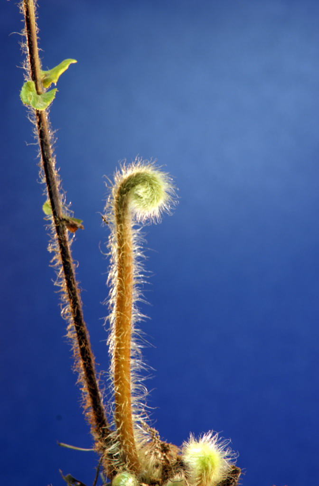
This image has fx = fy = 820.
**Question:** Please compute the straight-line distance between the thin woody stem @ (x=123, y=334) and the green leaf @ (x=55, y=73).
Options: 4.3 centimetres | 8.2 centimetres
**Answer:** 4.3 centimetres

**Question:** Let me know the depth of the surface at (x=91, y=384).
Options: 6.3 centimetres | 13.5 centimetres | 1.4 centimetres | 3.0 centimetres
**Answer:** 13.5 centimetres

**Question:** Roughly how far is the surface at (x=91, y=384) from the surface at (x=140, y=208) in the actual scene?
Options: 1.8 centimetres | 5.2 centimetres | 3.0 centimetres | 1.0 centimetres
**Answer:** 3.0 centimetres

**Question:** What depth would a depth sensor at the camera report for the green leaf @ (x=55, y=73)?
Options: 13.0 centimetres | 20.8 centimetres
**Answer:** 13.0 centimetres

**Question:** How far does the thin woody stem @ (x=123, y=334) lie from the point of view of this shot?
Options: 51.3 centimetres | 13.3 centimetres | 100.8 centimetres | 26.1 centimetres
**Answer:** 13.3 centimetres

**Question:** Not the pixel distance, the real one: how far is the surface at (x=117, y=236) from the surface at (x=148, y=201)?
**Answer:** 0.8 centimetres.

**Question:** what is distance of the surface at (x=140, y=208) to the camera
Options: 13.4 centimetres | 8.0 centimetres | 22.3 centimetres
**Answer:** 13.4 centimetres

